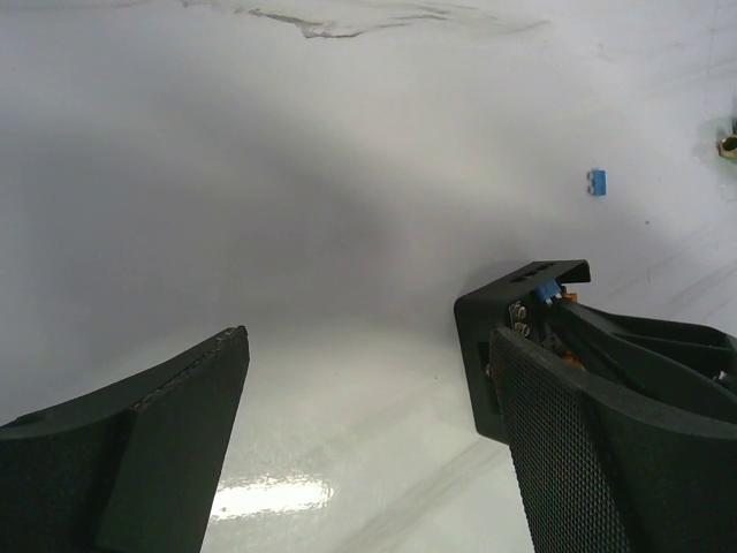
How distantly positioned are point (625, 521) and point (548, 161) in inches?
10.53

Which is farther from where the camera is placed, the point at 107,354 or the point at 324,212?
the point at 324,212

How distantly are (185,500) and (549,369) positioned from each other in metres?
0.089

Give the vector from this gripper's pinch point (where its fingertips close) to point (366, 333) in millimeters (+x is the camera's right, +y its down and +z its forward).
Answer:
(5, 8, 60)

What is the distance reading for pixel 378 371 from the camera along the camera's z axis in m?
0.214

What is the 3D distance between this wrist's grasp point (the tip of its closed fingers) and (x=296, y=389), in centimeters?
5.4

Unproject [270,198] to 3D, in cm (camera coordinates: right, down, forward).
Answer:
(-3.9, -3.2, 18.0)

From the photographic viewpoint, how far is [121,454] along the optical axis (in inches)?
3.04

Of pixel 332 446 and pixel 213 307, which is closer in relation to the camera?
pixel 213 307

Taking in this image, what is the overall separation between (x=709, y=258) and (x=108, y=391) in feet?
1.956

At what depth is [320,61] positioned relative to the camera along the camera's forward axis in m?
0.193

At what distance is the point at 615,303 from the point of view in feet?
1.181

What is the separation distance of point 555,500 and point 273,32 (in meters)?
0.186

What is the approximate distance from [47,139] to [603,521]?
17.3 centimetres

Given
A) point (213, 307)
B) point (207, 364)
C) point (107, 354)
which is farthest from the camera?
point (213, 307)

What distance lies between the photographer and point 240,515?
17.5 centimetres

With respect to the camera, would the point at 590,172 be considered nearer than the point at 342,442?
No

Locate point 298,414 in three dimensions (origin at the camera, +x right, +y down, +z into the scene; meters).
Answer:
(-0.029, 0.057, 0.189)

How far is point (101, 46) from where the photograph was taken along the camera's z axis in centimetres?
14.5

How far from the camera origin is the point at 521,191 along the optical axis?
0.920 feet

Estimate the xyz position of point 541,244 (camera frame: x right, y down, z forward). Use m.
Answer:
(0.114, -0.022, 0.295)

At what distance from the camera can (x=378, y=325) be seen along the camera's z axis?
214 millimetres

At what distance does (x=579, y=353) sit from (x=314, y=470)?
0.465 feet

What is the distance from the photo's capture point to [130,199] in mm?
150

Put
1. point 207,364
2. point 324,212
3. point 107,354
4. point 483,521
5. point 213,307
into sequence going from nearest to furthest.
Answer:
1. point 207,364
2. point 107,354
3. point 213,307
4. point 324,212
5. point 483,521

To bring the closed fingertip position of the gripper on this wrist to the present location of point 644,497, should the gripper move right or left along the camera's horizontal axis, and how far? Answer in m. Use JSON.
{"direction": "right", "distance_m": 0.047}

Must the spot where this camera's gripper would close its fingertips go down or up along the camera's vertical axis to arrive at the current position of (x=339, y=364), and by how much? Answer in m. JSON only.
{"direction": "down", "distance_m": 0.020}
